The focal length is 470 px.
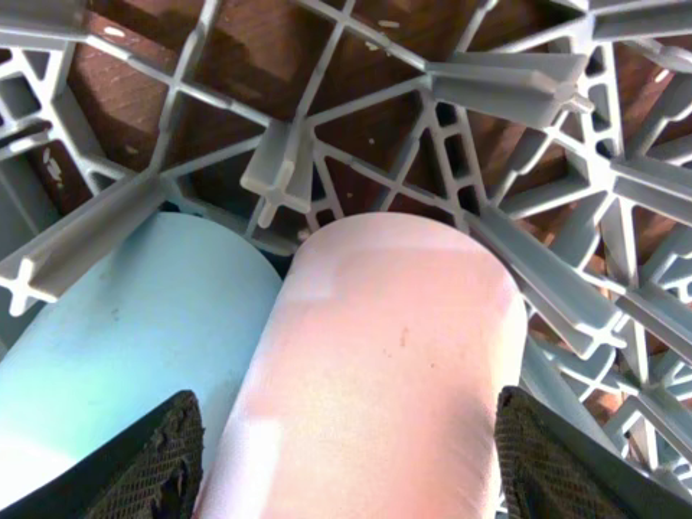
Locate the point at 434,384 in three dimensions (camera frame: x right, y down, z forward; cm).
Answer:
(1.8, 2.5, 9.3)

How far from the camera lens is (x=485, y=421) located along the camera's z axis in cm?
9.6

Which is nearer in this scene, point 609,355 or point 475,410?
point 475,410

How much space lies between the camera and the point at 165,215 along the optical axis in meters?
0.144

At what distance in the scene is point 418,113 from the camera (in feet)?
0.513

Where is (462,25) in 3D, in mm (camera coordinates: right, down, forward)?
(37, -75, 150)

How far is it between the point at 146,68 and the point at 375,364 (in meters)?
0.107

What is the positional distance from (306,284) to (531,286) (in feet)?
0.194

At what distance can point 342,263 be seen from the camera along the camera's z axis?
11.3cm

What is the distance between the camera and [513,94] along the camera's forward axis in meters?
0.093

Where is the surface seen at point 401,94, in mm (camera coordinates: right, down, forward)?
(19, -55, 157)

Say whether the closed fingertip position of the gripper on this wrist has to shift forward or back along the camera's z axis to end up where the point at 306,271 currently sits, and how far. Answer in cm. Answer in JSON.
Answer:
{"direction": "forward", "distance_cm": 2.1}

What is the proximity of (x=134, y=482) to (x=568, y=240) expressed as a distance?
16.1cm

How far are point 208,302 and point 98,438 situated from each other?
0.041 m

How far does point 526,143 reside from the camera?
157 mm

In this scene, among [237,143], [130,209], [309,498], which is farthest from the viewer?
[237,143]

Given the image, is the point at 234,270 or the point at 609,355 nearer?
the point at 234,270

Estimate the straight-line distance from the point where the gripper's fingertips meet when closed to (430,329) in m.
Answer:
0.028

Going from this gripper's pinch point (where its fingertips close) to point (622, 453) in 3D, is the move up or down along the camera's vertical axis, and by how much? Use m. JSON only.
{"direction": "down", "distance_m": 0.050}

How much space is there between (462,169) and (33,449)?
141 millimetres

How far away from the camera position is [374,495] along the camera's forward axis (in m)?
0.080

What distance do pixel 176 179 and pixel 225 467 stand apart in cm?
9.8

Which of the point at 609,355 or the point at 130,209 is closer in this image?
the point at 130,209

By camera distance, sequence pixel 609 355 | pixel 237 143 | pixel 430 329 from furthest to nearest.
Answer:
pixel 609 355, pixel 237 143, pixel 430 329

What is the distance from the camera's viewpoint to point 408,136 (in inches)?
6.17

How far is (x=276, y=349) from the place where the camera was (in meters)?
0.100

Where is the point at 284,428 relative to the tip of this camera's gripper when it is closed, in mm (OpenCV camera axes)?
(-10, -3, -8)
